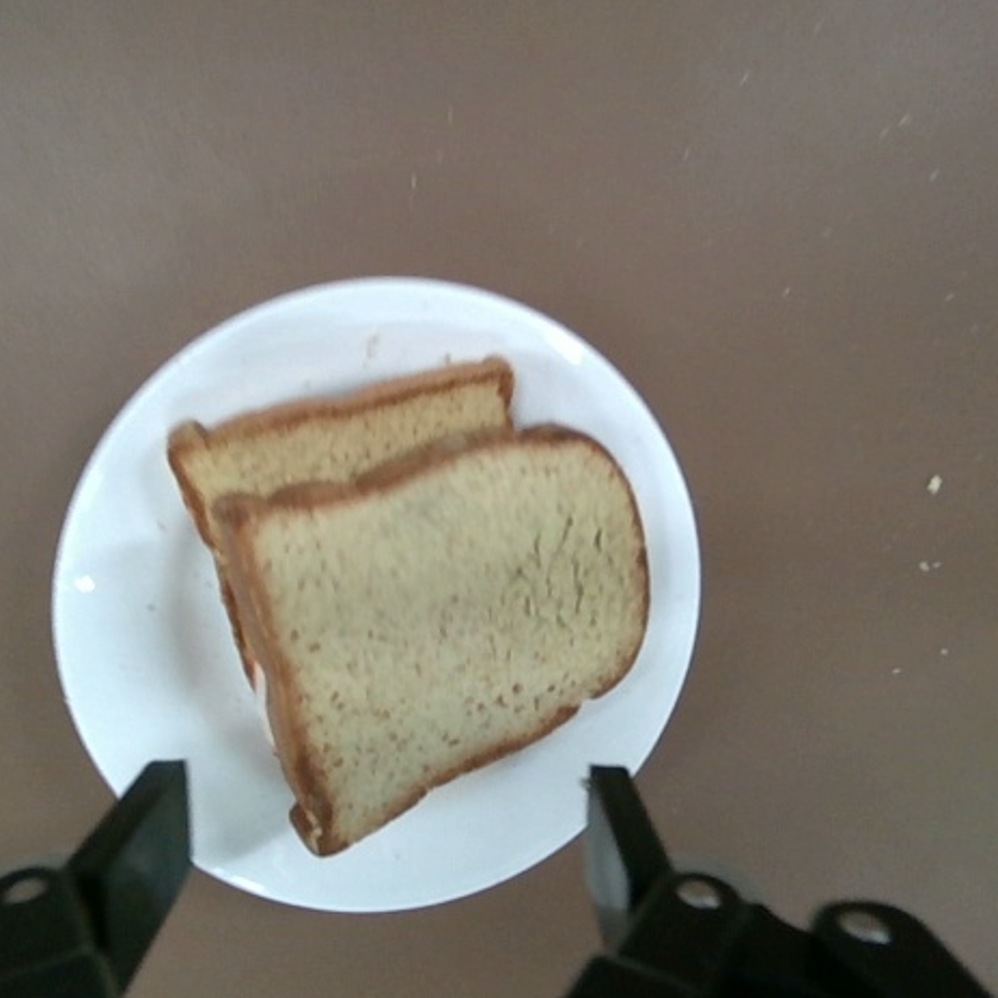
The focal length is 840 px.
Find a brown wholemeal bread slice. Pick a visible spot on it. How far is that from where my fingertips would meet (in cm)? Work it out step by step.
Where the fingertips would meet: at (394, 798), depth ~ 16.4 cm
Brown wholemeal bread slice: at (436, 604), depth ~ 26.0 cm
Forward = object depth - fingertip depth = 26.0 - 16.4 = 9.6 cm
Right of the fingertips ~ 0.7 cm
Down from the fingertips ~ -2.6 cm
Total distance = sqrt(forward**2 + right**2 + down**2) = sqrt(9.6**2 + 0.7**2 + (-2.6)**2) = 10.0 cm
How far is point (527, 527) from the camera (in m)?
0.27
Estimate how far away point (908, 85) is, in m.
0.34
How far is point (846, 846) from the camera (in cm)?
38.4
